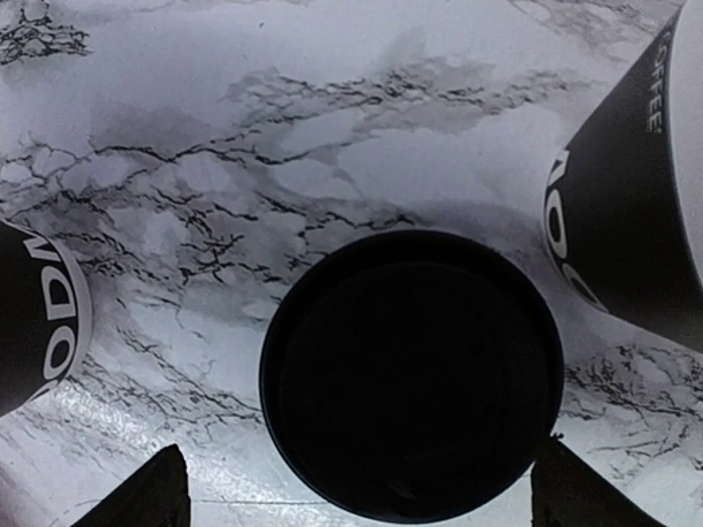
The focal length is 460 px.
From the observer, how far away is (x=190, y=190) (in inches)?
6.10

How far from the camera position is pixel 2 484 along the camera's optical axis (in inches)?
6.31

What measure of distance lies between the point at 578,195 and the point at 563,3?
99mm

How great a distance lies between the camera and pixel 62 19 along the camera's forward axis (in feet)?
0.530

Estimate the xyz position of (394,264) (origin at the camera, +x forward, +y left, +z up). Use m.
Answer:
(0.124, -0.012, 0.000)

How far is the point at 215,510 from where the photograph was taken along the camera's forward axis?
15.2 cm

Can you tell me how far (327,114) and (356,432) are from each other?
0.101 metres

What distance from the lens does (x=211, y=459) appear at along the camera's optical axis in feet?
0.501

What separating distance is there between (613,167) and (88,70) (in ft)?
0.622

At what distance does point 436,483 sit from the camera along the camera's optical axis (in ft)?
0.375

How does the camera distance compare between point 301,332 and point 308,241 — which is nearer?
point 301,332

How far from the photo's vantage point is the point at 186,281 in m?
0.154

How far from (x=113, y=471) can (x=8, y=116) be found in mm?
160

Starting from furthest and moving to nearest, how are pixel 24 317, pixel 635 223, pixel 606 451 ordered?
pixel 606 451, pixel 24 317, pixel 635 223

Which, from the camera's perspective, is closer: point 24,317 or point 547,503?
point 547,503

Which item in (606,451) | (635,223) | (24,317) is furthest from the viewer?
(606,451)

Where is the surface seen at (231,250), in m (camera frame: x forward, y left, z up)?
(0.153, 0.040, 0.004)

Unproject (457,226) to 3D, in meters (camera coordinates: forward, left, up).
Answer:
(0.148, -0.035, 0.012)

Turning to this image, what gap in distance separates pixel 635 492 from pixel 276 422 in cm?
13.8

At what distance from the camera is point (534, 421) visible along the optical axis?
11.2 cm

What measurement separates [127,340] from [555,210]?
0.493ft

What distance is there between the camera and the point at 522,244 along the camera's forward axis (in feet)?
0.480

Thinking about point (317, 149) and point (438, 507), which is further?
point (317, 149)
